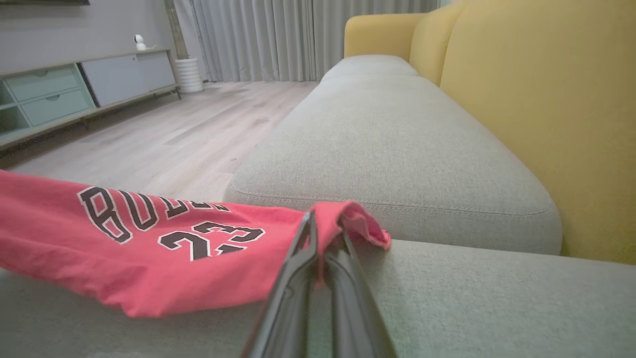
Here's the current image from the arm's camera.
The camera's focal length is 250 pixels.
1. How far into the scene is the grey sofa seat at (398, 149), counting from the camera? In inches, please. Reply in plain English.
Close to 17.3 inches.
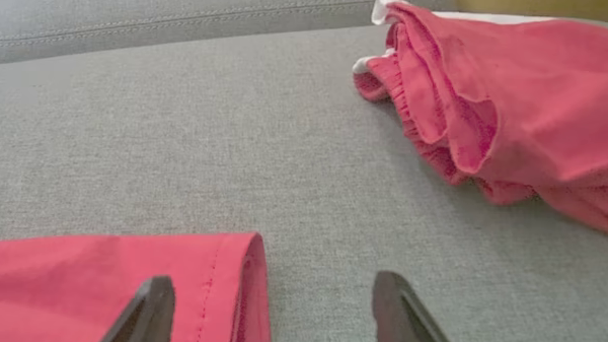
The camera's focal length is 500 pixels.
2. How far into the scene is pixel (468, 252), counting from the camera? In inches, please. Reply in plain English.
Close to 8.4 inches.
